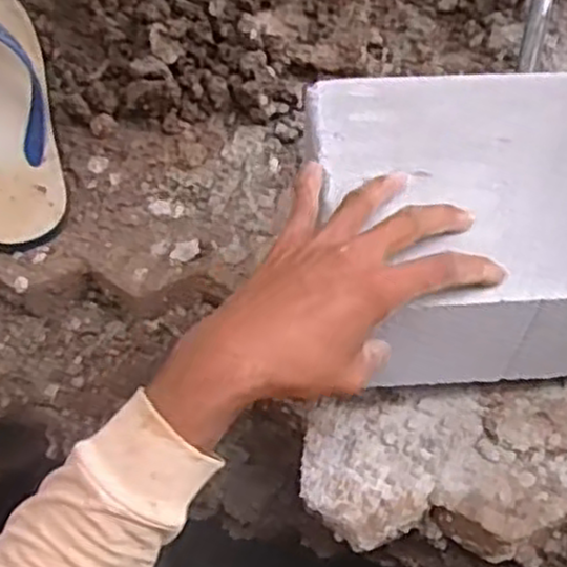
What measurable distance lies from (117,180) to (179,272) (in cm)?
11.8

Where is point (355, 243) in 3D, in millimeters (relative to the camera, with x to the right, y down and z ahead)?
(40, -21, 439)

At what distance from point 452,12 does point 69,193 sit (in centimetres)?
40.9

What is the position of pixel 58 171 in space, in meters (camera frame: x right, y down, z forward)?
(-0.193, -0.094, 0.702)

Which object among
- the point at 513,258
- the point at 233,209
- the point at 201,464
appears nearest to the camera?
the point at 201,464

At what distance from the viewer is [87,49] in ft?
2.447

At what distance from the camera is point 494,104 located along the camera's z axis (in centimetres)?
56.5

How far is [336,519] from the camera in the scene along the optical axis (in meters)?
0.552

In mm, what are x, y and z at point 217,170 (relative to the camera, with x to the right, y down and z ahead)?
(-57, -98, 717)

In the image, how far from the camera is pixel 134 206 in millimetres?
708

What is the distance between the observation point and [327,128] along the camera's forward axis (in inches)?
21.48

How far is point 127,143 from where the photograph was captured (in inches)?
28.98

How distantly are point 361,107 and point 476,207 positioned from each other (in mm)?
111

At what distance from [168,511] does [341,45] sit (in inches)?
19.47

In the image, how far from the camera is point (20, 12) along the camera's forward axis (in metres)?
0.739

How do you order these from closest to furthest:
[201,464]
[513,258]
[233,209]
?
[201,464] < [513,258] < [233,209]

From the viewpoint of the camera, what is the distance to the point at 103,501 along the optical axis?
1.317 ft

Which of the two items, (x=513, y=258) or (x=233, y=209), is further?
(x=233, y=209)

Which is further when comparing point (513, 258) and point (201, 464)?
point (513, 258)

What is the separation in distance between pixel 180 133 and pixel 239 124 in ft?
0.180

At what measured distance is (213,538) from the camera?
5.192ft

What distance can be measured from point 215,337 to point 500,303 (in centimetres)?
17.6

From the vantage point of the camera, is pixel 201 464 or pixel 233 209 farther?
pixel 233 209
